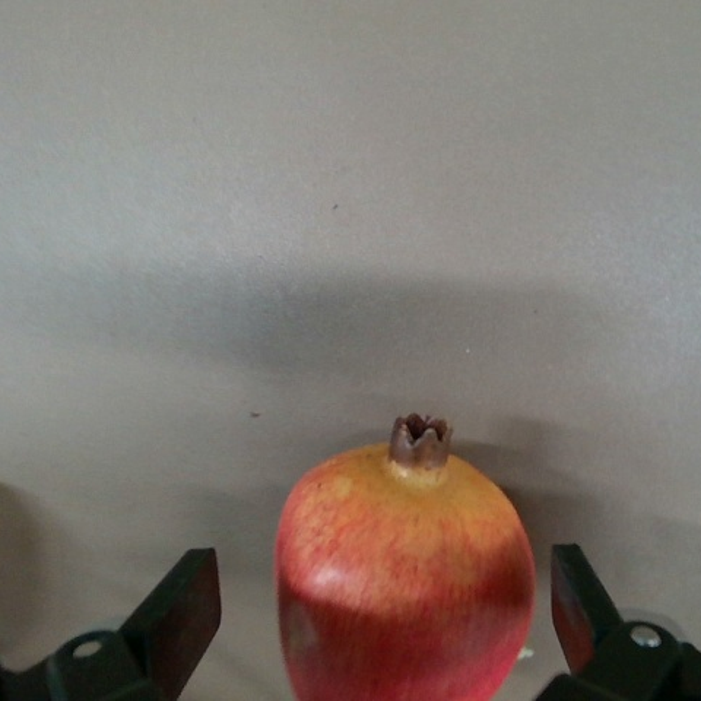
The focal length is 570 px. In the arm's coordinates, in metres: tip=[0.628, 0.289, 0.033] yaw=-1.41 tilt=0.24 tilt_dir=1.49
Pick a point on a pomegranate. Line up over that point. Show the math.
Pomegranate: at (403, 584)
Spot straight below the gripper: (385, 558)
Gap right in the picture ≈ 0.013 m
Gap up in the picture ≈ 0.008 m, ignoring height (the point only appears below the landing spot because of the viewpoint)
Picture right, in the arm's axes = (cos(yaw), sin(yaw)) = (cos(-1.41), sin(-1.41)) = (0.160, -0.987)
Picture up, in the arm's axes = (-sin(yaw), cos(yaw)) = (0.987, 0.160)
Move = gap right × picture right + gap up × picture up = 0.013 × (0.160, -0.987) + 0.008 × (0.987, 0.160) = (0.010, -0.012) m
New position = tip + move = (0.628, 0.289) + (0.010, -0.012) = (0.638, 0.277) m
Distance to move = √(0.010² + (-0.012)²) = 0.016 m
Lined up before moving (within 0.02 m)? 0.016 < 0.02, so yes
